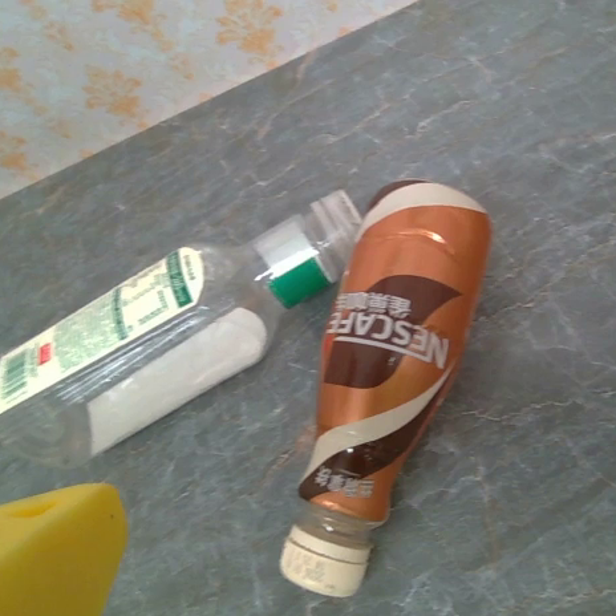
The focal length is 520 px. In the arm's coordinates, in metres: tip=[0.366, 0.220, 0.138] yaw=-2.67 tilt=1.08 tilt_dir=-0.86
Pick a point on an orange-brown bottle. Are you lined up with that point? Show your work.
Orange-brown bottle: pixel (394, 345)
Spot straight below the gripper: (517, 579)
Error right in the picture: about -0.023 m
Error up in the picture: about 0.074 m
Picture right, in the arm's axes = (cos(yaw), sin(yaw)) = (cos(-2.67), sin(-2.67)) = (-0.891, -0.454)
Picture up, in the arm's axes = (-sin(yaw), cos(yaw)) = (0.454, -0.891)
Move = error right * picture right + error up * picture up = -0.023 * (-0.891, -0.454) + 0.074 * (0.454, -0.891) = (0.054, -0.055) m
New position = tip + move = (0.366, 0.220) + (0.054, -0.055) = (0.420, 0.165) m
Length of the move = sqrt(0.054^2 + (-0.055)^2) = 0.077 m
Lined up (within 0.02 m)? 0.077 >= 0.02, so no
